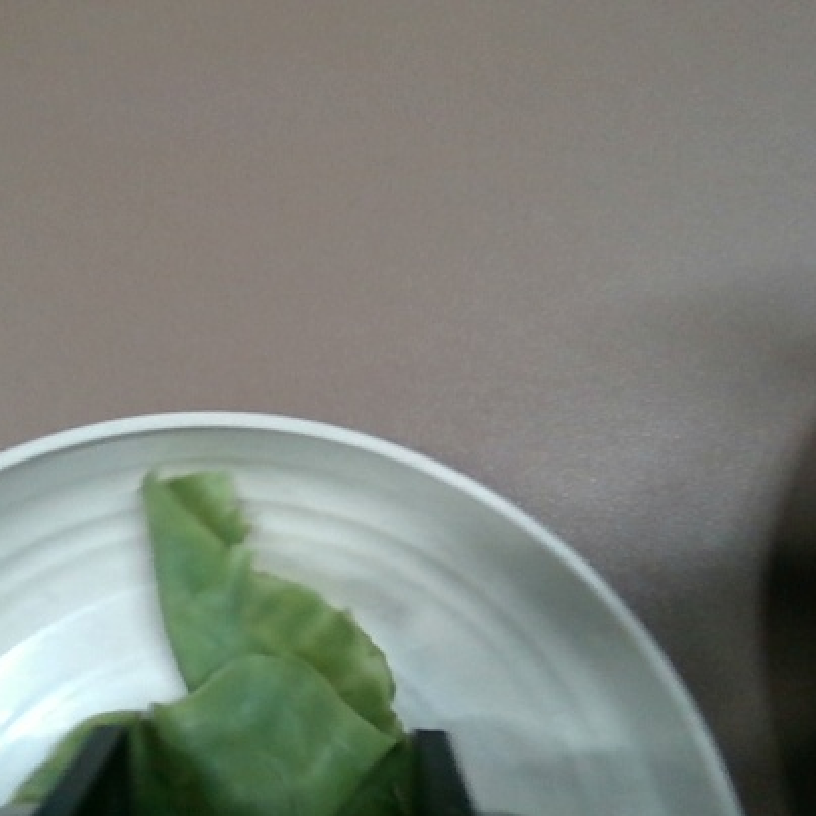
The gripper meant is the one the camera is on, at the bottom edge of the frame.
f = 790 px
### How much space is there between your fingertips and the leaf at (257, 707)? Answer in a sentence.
The leaf at (257, 707) lies roughly 3.8 centimetres from the fingertips.

